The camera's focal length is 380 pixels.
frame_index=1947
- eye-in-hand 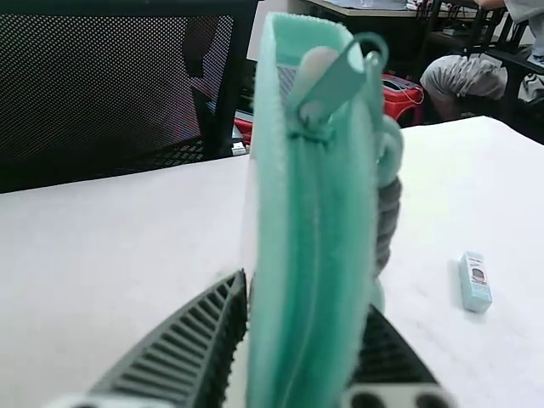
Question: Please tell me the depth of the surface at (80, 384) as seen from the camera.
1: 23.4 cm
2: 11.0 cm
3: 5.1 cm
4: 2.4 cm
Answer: 1

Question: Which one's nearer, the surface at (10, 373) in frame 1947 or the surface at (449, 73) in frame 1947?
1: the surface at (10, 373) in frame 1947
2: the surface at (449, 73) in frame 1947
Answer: 1

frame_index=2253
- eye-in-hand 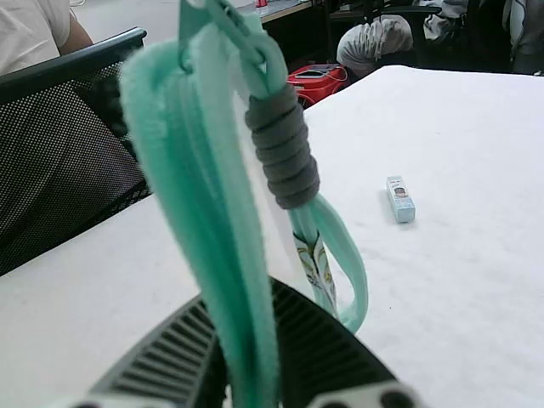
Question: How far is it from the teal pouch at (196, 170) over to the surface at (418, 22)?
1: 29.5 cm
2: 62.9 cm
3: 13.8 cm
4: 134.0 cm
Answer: 4

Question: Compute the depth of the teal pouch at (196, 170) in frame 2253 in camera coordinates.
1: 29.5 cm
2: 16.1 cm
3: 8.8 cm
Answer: 3

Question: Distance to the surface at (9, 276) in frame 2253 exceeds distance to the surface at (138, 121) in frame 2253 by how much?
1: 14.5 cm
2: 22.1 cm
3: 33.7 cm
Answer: 3

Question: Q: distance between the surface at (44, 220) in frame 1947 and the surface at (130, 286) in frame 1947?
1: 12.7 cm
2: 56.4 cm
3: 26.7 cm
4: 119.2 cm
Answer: 1

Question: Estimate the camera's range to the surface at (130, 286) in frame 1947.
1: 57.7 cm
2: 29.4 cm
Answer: 2

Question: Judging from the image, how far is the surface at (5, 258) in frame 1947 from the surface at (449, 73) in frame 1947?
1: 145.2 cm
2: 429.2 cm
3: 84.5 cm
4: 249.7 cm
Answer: 1

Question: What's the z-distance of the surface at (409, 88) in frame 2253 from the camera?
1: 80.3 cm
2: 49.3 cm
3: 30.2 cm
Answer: 2

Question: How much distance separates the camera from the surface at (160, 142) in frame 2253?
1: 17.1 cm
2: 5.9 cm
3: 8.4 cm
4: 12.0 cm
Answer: 3

